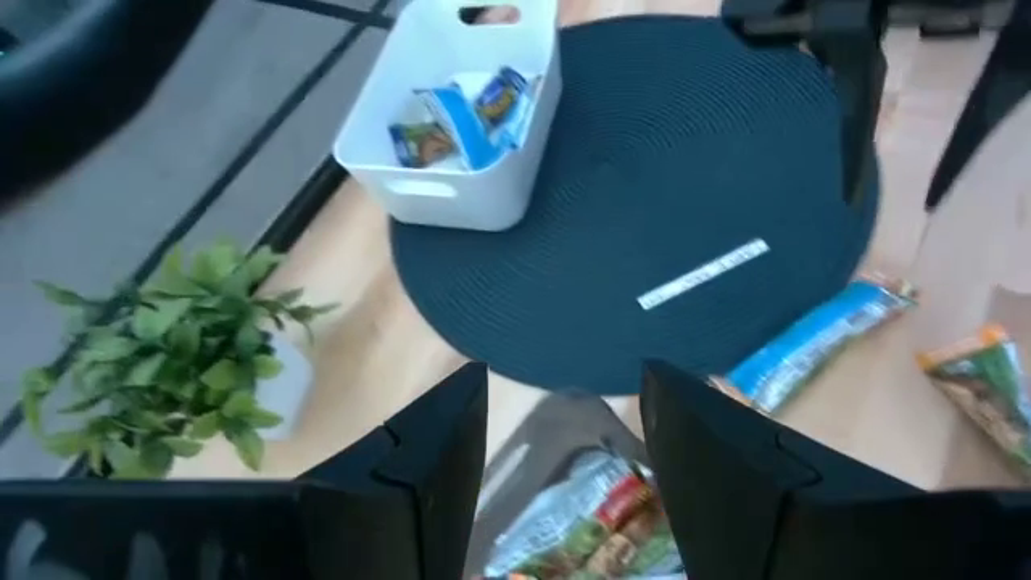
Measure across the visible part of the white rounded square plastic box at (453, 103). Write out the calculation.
Actual size ~ 16.3 cm
Edge pixels: (365, 79), (549, 130)
Size in pixels = sqrt((549 - 365)**2 + (130 - 79)**2) = 191 px
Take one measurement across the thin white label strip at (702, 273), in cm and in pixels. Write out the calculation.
Actual size ~ 9.8 cm
Edge pixels: (640, 304), (765, 243)
Size in pixels = sqrt((765 - 640)**2 + (304 - 243)**2) = 139 px
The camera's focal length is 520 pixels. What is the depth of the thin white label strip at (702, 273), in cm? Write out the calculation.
Distance = focal length * actual size / size in pixels = 520 * 9.8 / 139 = 36.7 cm
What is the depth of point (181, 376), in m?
0.277
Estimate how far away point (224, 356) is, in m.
0.294
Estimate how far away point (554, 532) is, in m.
0.277
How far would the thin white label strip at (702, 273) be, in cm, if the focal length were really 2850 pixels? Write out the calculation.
Distance = focal length * actual size / size in pixels = 2850 * 9.8 / 139 = 200.9 cm
